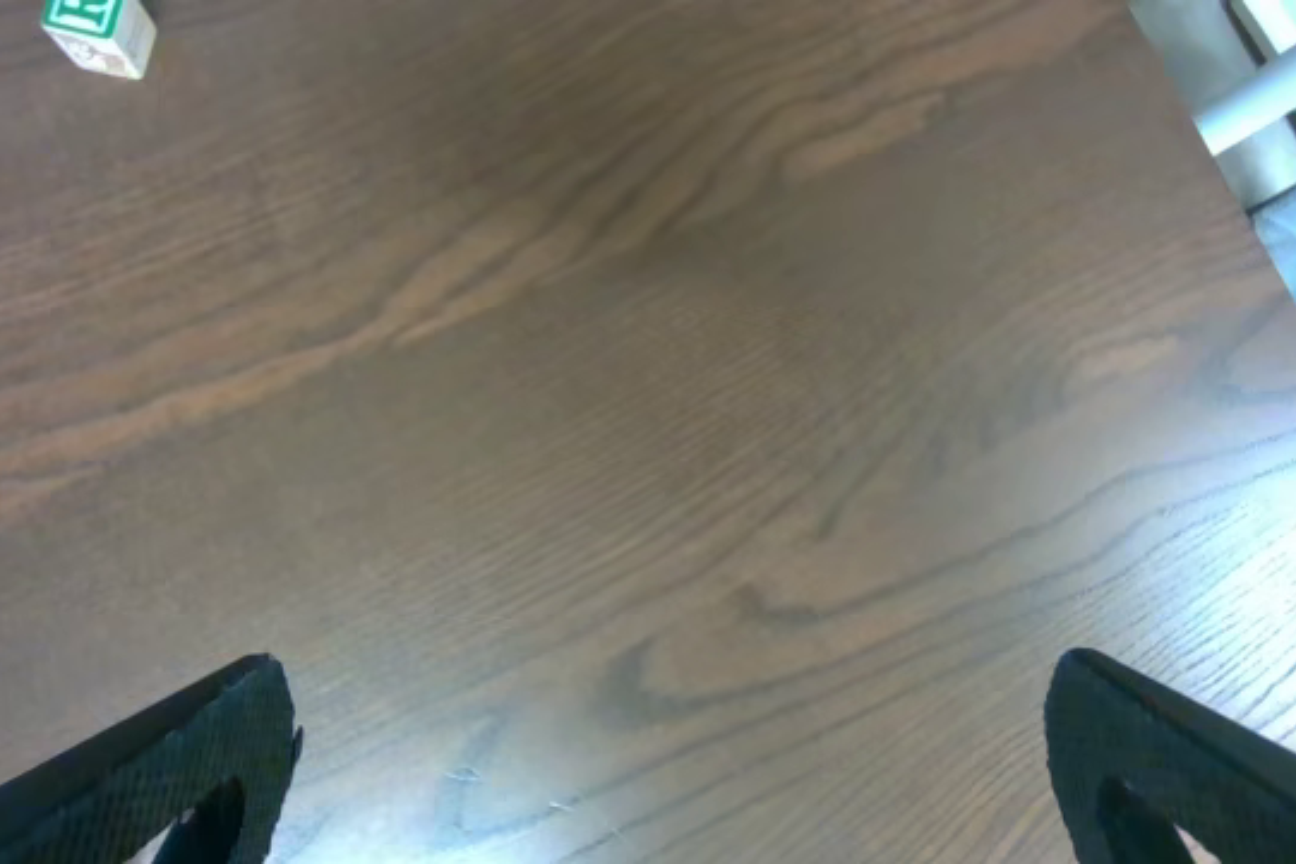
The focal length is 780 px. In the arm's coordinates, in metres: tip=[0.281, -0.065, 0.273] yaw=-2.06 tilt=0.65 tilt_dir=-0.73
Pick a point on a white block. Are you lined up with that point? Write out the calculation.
White block: at (106, 34)
Where the gripper would land if lowered straight down: (553, 621)
Offset right in the image: about -0.208 m
Offset up in the image: about 0.257 m
Image right, in the arm's axes = (cos(yaw), sin(yaw)) = (cos(-2.06), sin(-2.06)) = (-0.470, -0.883)
Image up, in the arm's axes = (-sin(yaw), cos(yaw)) = (0.883, -0.470)
Move = offset right * image right + offset up * image up = -0.208 * (-0.470, -0.883) + 0.257 * (0.883, -0.470) = (0.325, 0.063) m
Goal = tip + move = (0.281, -0.065) + (0.325, 0.063) = (0.606, -0.002) m
Distance to move = sqrt(0.325^2 + 0.063^2) = 0.331 m
Lined up (within 0.02 m)? 0.331 >= 0.02, so no
